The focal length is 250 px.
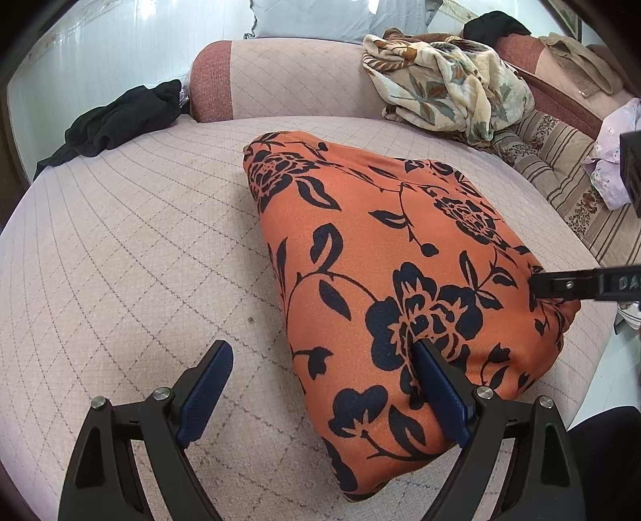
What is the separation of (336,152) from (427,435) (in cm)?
20.8

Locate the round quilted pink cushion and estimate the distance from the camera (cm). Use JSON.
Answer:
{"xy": [120, 249], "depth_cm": 16.9}

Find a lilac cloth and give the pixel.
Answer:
[609,168]

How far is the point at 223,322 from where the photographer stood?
0.143 meters

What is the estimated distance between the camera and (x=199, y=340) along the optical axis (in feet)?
0.437

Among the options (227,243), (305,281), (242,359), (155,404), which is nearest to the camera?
(155,404)

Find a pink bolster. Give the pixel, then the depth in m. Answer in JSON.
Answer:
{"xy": [281, 80], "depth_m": 0.410}

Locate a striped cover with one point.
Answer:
(569, 180)

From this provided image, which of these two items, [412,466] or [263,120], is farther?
[263,120]

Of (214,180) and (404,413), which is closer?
(404,413)

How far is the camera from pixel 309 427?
0.110 m

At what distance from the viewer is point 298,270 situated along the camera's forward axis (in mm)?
114

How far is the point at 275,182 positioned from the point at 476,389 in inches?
6.00

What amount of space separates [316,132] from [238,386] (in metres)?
0.382

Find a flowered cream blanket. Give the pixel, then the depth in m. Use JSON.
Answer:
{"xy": [449, 88], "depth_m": 0.361}

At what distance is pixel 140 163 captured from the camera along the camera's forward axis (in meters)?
0.272

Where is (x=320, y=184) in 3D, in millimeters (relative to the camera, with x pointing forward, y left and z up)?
(140, -1, 53)

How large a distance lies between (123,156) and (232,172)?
0.252 meters

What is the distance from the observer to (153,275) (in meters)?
0.158

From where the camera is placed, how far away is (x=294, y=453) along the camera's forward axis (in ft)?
0.326

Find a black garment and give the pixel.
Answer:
(116,120)

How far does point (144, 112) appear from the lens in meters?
0.307

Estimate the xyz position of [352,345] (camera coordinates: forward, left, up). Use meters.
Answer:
(0.090, -0.013, -0.027)
